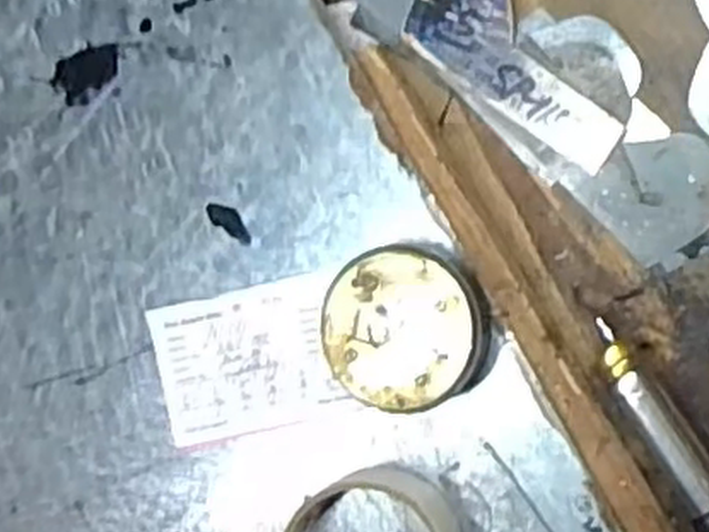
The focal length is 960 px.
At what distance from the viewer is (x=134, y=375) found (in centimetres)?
53.8

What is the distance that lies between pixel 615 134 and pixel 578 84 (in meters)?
0.031

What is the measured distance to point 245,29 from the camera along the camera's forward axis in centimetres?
50.3

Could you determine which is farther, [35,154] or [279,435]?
[35,154]

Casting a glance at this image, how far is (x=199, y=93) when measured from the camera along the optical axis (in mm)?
516

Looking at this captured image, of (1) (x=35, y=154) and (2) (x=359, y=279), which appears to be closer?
(2) (x=359, y=279)

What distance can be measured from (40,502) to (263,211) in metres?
0.201

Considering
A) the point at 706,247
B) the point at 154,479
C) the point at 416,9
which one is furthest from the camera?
the point at 154,479

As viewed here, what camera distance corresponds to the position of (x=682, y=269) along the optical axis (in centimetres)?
44.6

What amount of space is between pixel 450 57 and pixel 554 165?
0.248 feet

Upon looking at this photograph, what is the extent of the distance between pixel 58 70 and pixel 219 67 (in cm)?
9.1

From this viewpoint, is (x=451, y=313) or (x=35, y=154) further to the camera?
(x=35, y=154)

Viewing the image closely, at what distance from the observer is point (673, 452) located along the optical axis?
1.408 feet

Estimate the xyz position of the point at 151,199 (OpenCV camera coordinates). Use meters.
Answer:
(-0.099, -0.035, 0.531)

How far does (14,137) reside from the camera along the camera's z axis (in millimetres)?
561

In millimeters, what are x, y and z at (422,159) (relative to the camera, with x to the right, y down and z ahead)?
(34, -51, 469)

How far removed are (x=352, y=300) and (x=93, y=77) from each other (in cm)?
18.9

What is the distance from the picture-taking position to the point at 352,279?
18.13 inches

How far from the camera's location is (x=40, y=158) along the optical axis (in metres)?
0.555

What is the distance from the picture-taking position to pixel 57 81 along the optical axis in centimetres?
54.7

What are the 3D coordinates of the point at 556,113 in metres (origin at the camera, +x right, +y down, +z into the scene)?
(0.098, -0.075, 0.460)

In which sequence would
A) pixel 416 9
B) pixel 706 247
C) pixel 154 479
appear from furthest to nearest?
pixel 154 479, pixel 416 9, pixel 706 247

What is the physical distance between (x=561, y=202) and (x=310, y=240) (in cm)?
12.7
